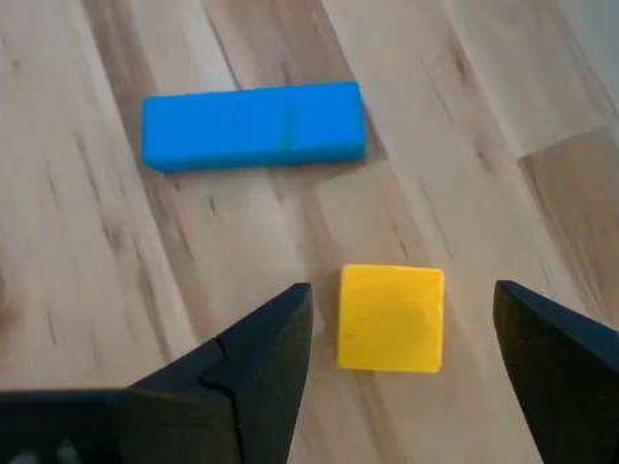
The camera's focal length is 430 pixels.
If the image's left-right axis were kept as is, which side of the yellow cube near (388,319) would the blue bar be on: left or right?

left

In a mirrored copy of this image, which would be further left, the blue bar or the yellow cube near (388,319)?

the yellow cube

